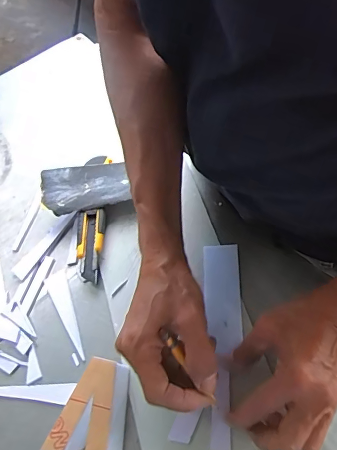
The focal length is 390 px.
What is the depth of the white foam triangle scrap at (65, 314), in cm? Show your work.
Edge pixels: (61, 270), (82, 360)
Real span ≈ 10.2 cm
Span in pixels = √((82 - 61)² + (360 - 270)²) = 92 px
Depth = focal length · real span / span in pixels = 390 · 10.2 / 92 = 43.2 cm
